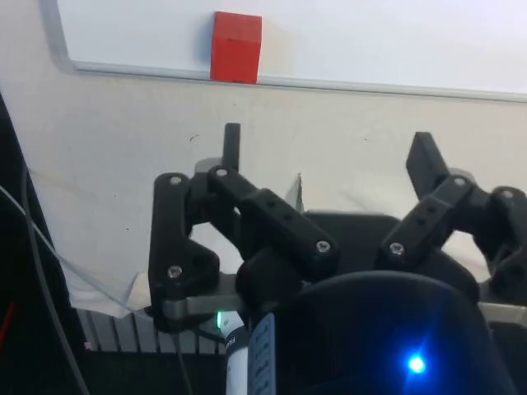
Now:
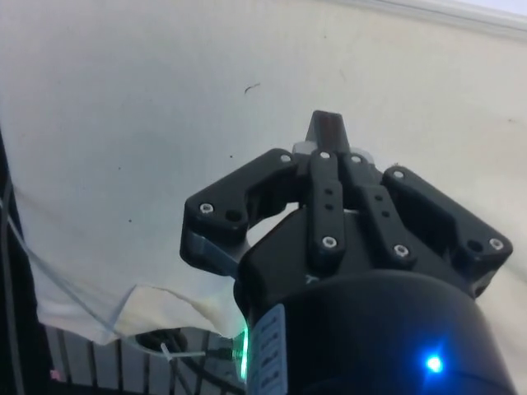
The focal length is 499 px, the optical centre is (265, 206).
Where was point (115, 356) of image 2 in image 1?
[131, 326]
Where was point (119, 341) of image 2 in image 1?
[132, 314]
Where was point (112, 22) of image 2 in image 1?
[98, 110]
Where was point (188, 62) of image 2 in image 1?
[150, 127]
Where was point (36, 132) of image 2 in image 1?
[56, 179]
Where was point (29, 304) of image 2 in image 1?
[63, 295]
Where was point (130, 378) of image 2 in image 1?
[145, 341]
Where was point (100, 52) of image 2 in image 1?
[92, 127]
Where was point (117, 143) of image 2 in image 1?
[111, 180]
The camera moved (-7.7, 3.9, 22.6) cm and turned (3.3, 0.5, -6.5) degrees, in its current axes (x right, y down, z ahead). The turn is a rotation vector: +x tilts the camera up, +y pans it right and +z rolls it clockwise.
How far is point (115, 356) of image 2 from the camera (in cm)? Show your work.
In image 1: (131, 326)
Lens distortion: small
With the camera's turn undone = (131, 326) rotated by (-3.3, -0.5, 6.5) degrees = (110, 341)
Shift in y = 341 - 356 = -15 px
Pixels from centre = 341 - 206 = 135 px
Depth = (focal length * move down - pixels from centre * move ahead) / shift = (499 * 3.9 - 135 * 22.6) / (-15) = (1946.1 - 3051) / (-15) = -1104.9 / (-15) = 73.7 cm
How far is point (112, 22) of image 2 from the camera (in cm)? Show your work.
In image 1: (98, 110)
Lens distortion: small
With the camera's turn undone = (98, 110) rotated by (-3.3, -0.5, 6.5) degrees = (105, 121)
Shift in y = 121 - 22 = 99 px
Pixels from centre = 121 - 206 = -85 px
Depth = (focal length * move down - pixels from centre * move ahead) / shift = (499 * 3.9 - (-85) * 22.6) / 99 = (1946.1 - (-1921)) / 99 = 3867.1 / 99 = 39.1 cm
